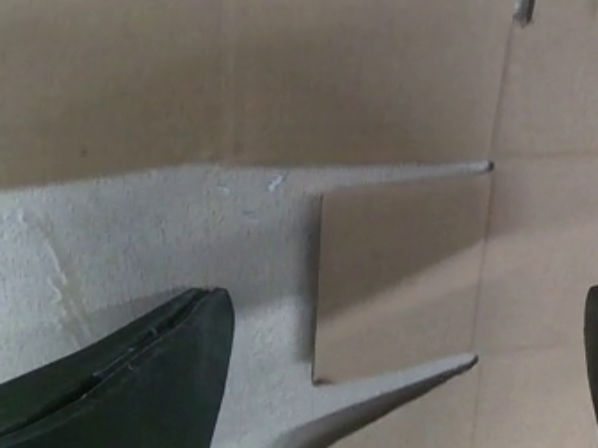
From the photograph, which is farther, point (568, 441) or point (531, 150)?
point (568, 441)

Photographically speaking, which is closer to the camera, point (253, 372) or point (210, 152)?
point (210, 152)

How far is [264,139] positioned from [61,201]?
3.7 centimetres

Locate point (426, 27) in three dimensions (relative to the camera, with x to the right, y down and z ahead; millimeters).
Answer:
(24, -37, 142)

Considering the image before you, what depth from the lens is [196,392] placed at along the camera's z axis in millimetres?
135

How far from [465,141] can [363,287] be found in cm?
3.8

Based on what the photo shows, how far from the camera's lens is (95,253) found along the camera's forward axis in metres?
0.149

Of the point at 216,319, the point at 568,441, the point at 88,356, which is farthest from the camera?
the point at 568,441

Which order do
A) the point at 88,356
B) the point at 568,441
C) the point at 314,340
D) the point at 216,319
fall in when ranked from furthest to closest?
the point at 568,441 > the point at 314,340 > the point at 216,319 > the point at 88,356

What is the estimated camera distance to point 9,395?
0.098m

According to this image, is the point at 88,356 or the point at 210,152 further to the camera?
the point at 210,152

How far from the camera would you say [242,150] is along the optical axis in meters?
0.146

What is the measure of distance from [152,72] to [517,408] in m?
0.119

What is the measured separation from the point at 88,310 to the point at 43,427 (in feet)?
0.226

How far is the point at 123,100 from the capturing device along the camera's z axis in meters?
0.138

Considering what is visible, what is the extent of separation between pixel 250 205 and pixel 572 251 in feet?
0.247

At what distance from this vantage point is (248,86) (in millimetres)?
141

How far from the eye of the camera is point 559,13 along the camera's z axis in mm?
145

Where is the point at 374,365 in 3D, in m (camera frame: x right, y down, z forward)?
(0.017, 0.031, 0.173)

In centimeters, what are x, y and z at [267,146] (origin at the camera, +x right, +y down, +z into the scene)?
(-0.5, -1.5, 14.6)

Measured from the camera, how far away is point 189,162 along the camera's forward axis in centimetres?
14.5

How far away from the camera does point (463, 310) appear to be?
17.2 centimetres

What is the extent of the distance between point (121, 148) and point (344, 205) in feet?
0.141
